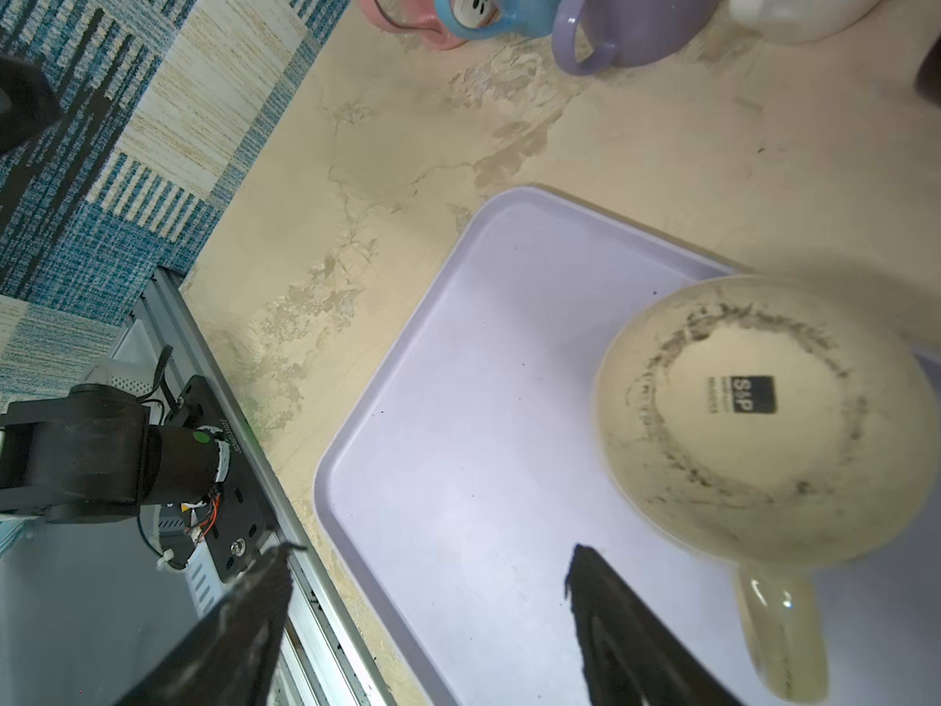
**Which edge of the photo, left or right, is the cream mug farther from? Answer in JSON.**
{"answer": "left"}

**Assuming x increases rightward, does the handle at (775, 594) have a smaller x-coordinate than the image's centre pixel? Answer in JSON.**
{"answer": "no"}

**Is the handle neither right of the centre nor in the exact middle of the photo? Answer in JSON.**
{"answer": "no"}

